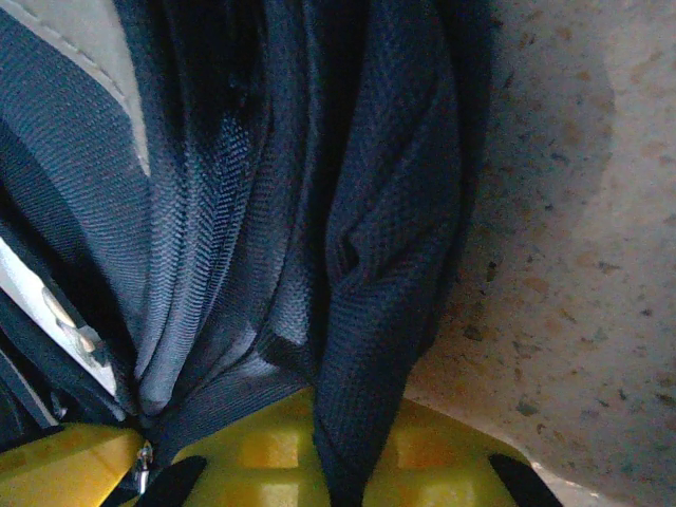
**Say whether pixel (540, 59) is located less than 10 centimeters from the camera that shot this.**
yep

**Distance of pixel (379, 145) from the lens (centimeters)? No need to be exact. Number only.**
6

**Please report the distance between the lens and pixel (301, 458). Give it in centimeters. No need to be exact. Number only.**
7

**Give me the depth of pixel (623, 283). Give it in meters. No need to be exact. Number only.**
0.06

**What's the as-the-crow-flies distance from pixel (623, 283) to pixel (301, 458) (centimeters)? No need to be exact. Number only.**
6

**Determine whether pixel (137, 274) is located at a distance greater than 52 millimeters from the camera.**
yep

